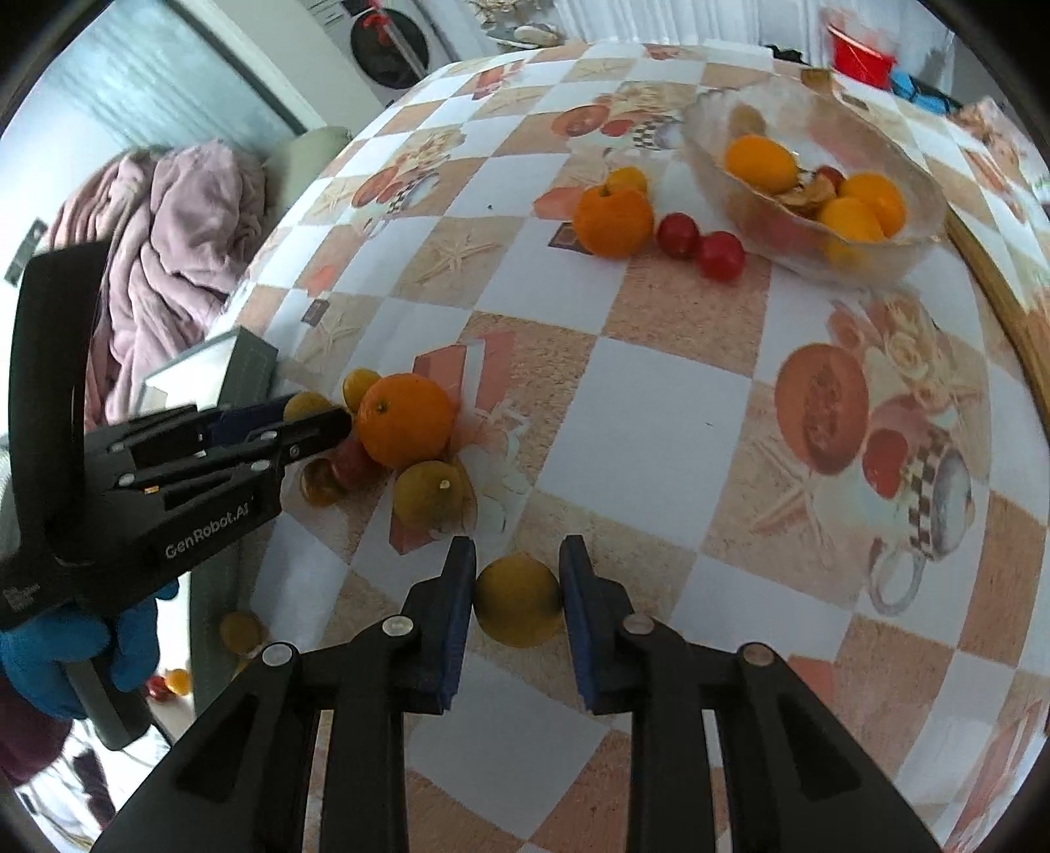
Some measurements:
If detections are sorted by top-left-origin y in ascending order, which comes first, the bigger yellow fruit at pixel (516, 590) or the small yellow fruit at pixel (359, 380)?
The small yellow fruit.

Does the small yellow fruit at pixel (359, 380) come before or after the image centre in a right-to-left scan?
After.

